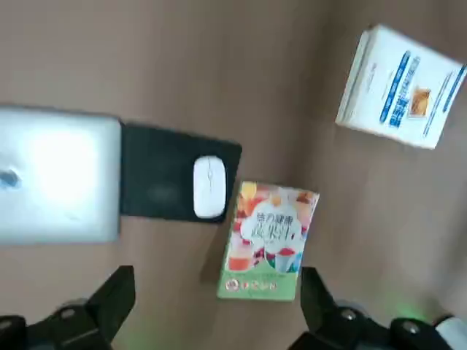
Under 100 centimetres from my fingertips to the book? yes
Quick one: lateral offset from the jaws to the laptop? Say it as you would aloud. left: twenty-six centimetres
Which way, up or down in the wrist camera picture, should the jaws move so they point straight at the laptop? up
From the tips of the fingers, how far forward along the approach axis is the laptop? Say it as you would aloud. twenty-seven centimetres
